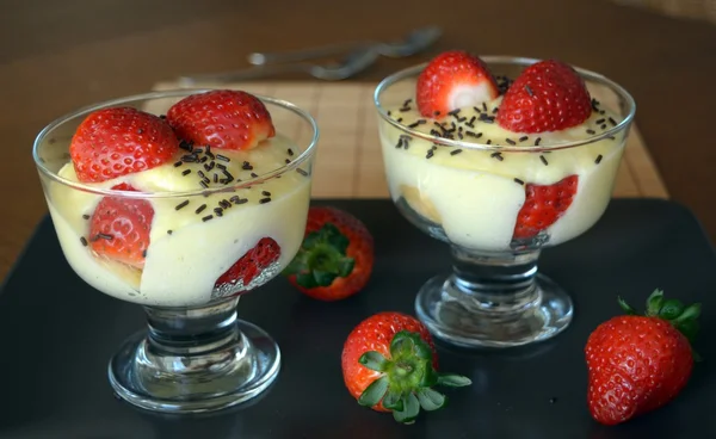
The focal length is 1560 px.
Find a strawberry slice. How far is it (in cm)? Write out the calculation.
Location: (222, 119)
Edge pixels: (167, 115), (272, 124)
Size in pixels = √((272 − 167)² + (124 − 115)²) = 105 px
Real size ≈ 3.4 cm
Distance from the camera = focal length × real size ÷ size in pixels = 1560 × 3.4 ÷ 105 = 50.5 cm
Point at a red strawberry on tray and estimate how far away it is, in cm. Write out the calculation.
Location: (640, 359)
Edge pixels: (594, 418), (683, 304)
Size in pixels = √((683 − 594)² + (418 − 304)²) = 145 px
Real size ≈ 4.6 cm
Distance from the camera = focal length × real size ÷ size in pixels = 1560 × 4.6 ÷ 145 = 49.5 cm
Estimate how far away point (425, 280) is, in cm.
59.7
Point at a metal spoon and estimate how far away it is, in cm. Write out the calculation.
Location: (315, 70)
Edge pixels: (179, 80), (375, 61)
Size in pixels = √((375 − 179)² + (80 − 61)²) = 197 px
Real size ≈ 10.4 cm
Distance from the camera = focal length × real size ÷ size in pixels = 1560 × 10.4 ÷ 197 = 82.4 cm
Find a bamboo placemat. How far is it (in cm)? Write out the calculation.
Location: (362, 142)
Edge pixels: (154, 88), (662, 185)
Size in pixels = √((662 − 154)² + (185 − 88)²) = 517 px
Real size ≈ 23.9 cm
Distance from the camera = focal length × real size ÷ size in pixels = 1560 × 23.9 ÷ 517 = 72.1 cm
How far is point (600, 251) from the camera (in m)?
0.612
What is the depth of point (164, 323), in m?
0.540
